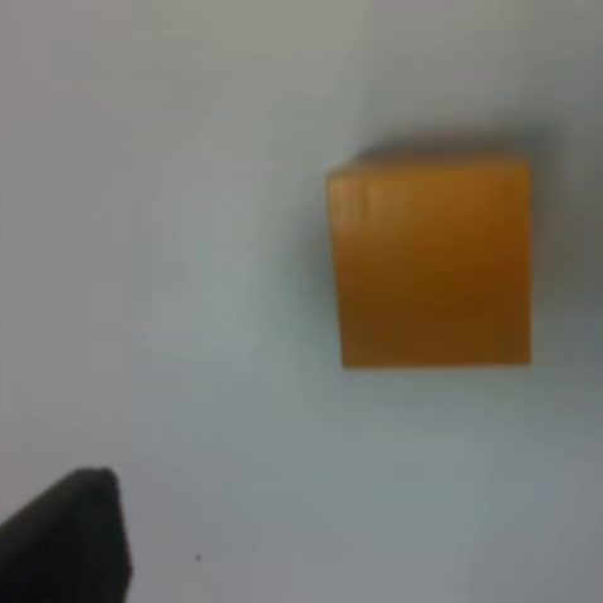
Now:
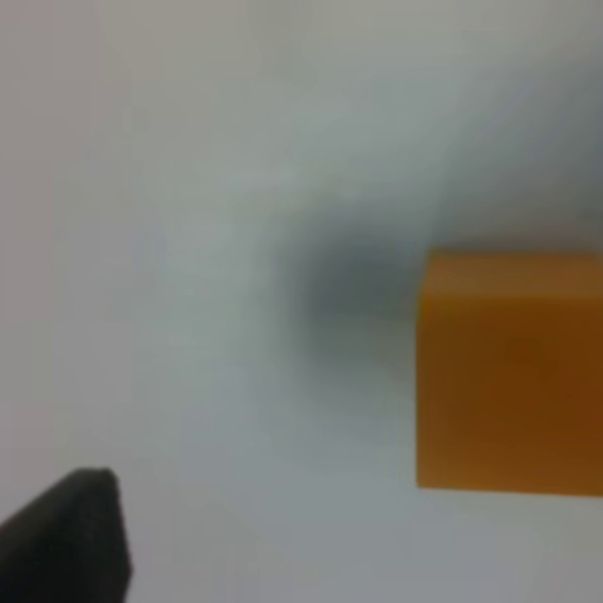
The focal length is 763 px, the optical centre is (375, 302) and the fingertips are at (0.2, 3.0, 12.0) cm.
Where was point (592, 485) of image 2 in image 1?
[500, 352]
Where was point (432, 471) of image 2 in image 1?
[356, 351]
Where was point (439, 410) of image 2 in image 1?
[358, 295]
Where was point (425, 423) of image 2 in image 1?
[347, 308]
